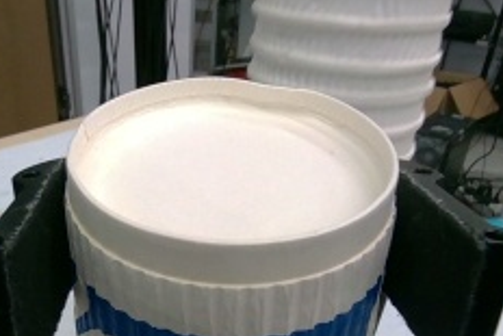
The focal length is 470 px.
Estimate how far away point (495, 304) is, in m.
0.07
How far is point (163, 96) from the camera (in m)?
0.11
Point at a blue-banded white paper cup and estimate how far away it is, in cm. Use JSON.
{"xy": [233, 174], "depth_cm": 8.9}
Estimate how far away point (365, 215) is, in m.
0.07
